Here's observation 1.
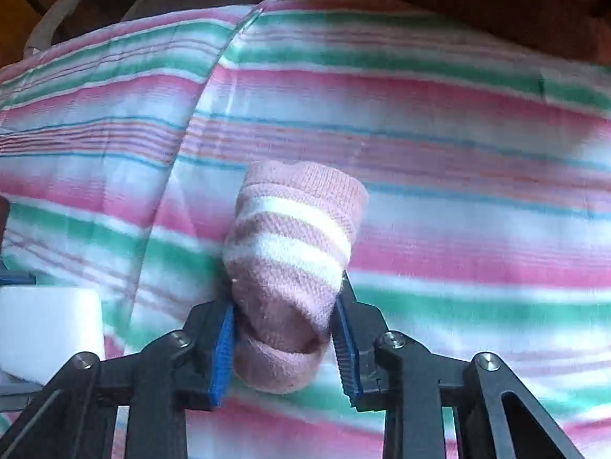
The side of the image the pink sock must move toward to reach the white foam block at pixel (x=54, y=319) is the left.
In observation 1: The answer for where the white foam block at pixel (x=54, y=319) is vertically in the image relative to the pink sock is down.
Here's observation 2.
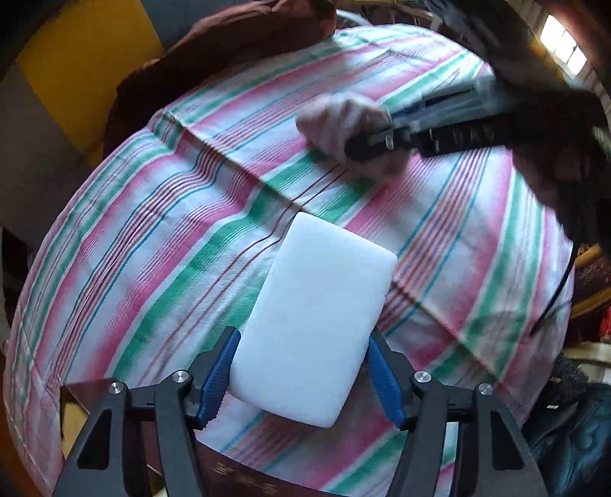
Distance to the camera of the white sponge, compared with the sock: closer.
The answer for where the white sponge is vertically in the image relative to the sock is down.
